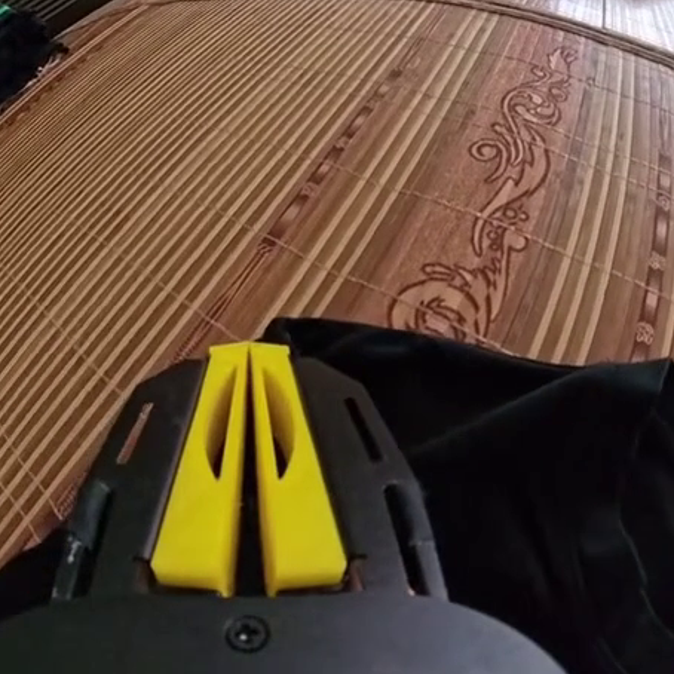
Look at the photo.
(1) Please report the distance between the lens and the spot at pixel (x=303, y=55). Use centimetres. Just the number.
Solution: 32.9
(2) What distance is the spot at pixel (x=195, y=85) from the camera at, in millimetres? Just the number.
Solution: 334
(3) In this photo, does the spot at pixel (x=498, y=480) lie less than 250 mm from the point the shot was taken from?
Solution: Yes
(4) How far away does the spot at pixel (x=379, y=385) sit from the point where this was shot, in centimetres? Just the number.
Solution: 18.1
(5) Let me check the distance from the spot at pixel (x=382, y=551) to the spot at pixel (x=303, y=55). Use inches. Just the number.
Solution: 15.5
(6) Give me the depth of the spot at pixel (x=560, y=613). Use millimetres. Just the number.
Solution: 131
